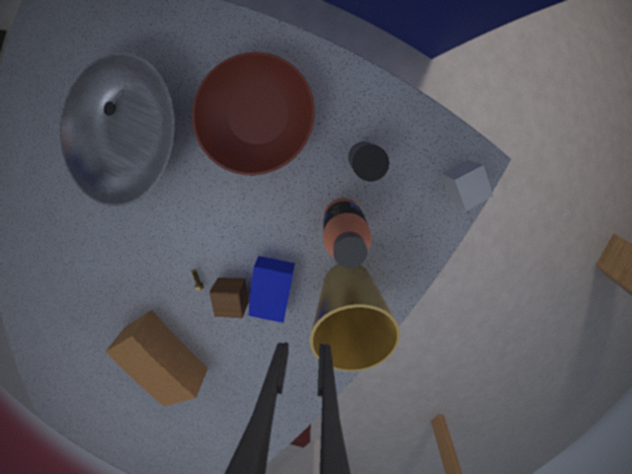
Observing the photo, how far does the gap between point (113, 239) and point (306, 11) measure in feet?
3.242

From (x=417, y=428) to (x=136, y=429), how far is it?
6.015 feet

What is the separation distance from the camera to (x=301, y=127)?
0.965ft

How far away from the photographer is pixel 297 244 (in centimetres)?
36.5

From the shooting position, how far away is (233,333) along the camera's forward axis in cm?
42.2

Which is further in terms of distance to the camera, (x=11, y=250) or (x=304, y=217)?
(x=11, y=250)

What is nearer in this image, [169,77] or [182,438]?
[169,77]

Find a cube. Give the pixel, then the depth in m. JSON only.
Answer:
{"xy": [229, 297], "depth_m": 0.352}

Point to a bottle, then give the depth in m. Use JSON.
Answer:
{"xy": [346, 232], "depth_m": 0.263}

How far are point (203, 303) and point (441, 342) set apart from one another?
1.359m

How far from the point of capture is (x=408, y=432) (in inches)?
67.93

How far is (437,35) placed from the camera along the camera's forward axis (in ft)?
2.288

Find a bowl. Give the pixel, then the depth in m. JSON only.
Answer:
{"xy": [253, 114], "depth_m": 0.304}

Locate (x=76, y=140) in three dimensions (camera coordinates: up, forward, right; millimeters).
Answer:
(126, 289, -314)

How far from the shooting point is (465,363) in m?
1.461

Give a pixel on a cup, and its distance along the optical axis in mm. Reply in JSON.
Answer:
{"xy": [355, 326], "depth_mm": 352}

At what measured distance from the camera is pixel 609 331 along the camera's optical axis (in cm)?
143.2

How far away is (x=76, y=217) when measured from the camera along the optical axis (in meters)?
0.357

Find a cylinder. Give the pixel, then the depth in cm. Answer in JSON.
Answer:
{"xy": [368, 161], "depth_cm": 27.9}

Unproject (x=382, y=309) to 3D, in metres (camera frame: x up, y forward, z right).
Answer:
(-0.067, 0.266, 0.062)

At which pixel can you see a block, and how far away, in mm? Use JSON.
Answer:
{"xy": [271, 288], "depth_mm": 355}

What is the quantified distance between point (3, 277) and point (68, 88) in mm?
503

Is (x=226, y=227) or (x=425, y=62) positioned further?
(x=425, y=62)
